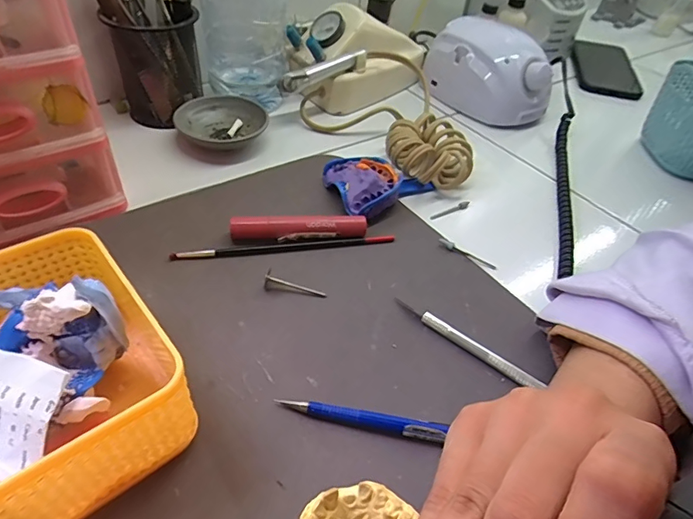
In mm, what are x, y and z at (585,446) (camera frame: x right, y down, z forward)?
(71, 56, 135)

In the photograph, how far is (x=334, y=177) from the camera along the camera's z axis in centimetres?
40.0

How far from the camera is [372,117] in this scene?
488 millimetres

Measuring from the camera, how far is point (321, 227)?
0.354m

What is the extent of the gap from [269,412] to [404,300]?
124 millimetres

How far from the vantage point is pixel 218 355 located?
27.8 centimetres

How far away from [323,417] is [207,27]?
1.297ft

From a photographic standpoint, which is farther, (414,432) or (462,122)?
(462,122)

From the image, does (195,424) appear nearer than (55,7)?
Yes

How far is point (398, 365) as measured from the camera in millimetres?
287

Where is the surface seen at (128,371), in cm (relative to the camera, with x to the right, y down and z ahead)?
(-12.5, 6.5, 25.5)

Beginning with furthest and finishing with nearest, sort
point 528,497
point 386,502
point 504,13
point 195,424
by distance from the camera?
point 504,13 → point 195,424 → point 386,502 → point 528,497

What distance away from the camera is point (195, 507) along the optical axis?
0.711 feet

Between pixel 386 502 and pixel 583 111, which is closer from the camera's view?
pixel 386 502

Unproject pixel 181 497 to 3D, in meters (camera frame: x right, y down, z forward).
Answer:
(-0.082, 0.118, 0.219)

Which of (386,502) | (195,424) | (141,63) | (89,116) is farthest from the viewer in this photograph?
(141,63)

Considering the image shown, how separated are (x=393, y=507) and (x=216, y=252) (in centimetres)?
21.4

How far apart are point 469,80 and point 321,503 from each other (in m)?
0.486

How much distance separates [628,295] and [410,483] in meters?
0.158

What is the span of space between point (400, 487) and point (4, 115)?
326 millimetres

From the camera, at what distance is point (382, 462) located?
24.2 cm

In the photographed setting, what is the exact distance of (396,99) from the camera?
610mm

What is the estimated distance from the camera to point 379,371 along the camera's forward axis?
28.3cm
